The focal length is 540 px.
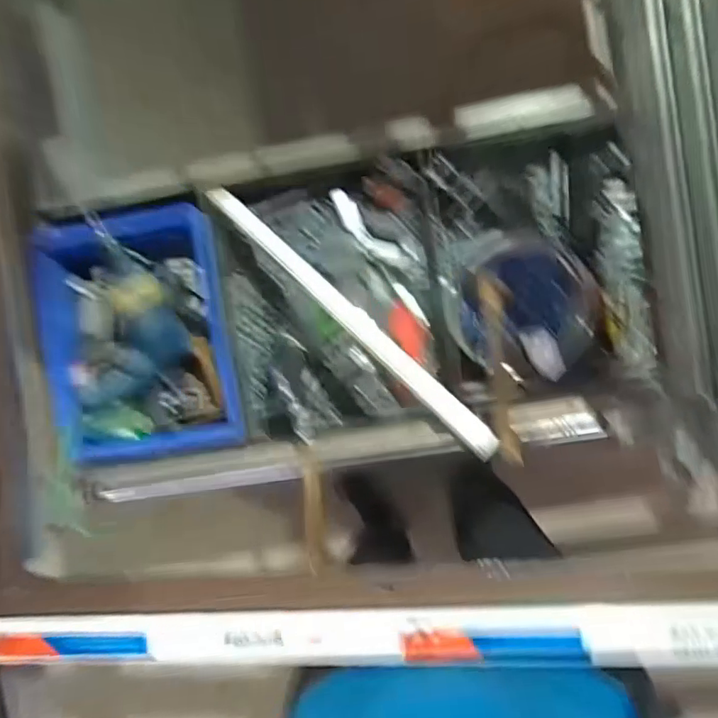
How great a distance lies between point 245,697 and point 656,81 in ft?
5.36

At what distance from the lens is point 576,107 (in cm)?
126.6

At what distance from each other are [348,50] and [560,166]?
0.80m

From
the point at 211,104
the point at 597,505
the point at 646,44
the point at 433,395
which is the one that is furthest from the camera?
the point at 211,104

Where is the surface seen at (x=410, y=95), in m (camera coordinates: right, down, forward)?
(0.132, -0.676, 1.389)

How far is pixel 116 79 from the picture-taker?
129.0cm

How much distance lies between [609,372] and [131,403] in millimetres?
705

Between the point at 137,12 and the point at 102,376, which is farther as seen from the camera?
the point at 137,12

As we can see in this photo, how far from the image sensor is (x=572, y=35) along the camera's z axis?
47.36 inches

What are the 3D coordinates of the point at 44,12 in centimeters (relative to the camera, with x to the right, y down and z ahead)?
(-59.8, -65.8, 102.8)

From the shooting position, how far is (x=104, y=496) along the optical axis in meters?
0.69

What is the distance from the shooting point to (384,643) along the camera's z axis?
475 millimetres

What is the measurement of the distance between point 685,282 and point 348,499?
2.990 feet

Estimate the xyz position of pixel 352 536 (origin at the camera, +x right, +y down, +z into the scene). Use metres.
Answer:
(-0.014, 0.403, 1.227)

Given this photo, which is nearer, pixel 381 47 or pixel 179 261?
pixel 179 261

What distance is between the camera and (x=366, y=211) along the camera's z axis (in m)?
0.87

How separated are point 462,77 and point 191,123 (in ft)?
2.26

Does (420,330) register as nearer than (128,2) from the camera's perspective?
Yes

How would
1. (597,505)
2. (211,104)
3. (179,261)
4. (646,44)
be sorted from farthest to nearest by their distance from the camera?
(211,104), (597,505), (179,261), (646,44)

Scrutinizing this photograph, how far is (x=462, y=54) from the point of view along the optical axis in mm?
1313

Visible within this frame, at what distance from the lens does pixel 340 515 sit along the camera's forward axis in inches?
49.27

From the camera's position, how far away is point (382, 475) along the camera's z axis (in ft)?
4.19

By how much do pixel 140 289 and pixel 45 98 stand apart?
0.56 meters
